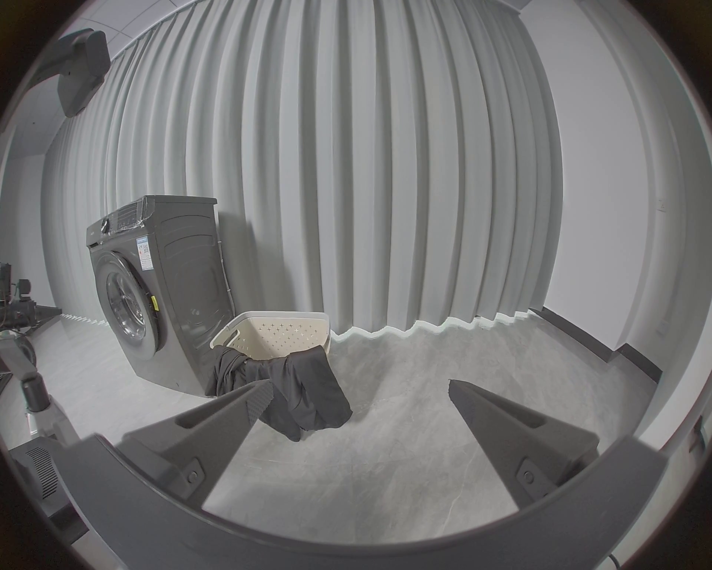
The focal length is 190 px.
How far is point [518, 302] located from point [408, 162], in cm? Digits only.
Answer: 129.4
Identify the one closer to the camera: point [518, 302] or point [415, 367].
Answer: point [415, 367]
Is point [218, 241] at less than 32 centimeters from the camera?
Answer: no
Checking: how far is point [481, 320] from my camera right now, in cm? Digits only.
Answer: 122.2
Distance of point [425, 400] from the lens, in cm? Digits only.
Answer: 69.7
